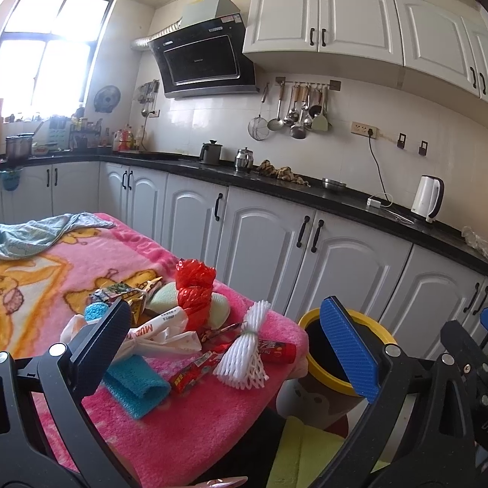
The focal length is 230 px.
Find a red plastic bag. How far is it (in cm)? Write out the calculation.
Pixel: (194, 277)
Endpoints: (177, 294), (211, 294)
Apparent size = 211 - 177 = 34 px
True size ≈ 4.9 cm
Depth = focal length · true size / apparent size = 230 · 4.9 / 34 = 33.1 cm
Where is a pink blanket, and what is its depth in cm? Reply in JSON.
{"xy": [188, 430], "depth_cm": 18.4}
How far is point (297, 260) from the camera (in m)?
0.892
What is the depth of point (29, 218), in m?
1.227
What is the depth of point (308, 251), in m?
0.857
